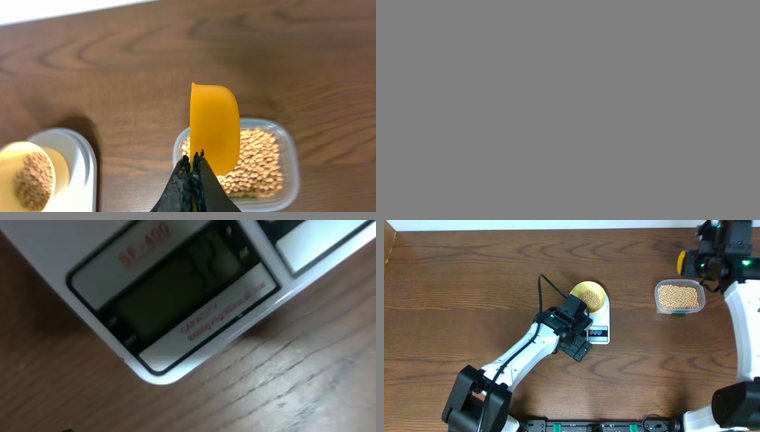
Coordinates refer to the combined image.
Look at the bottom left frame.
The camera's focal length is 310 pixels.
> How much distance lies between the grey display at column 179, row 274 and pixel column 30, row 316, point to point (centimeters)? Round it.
8 centimeters
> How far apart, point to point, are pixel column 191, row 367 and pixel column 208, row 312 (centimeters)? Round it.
3 centimeters
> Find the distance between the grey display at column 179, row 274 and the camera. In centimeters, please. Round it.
13 centimeters
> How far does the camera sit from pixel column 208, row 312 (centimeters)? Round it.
13 centimeters
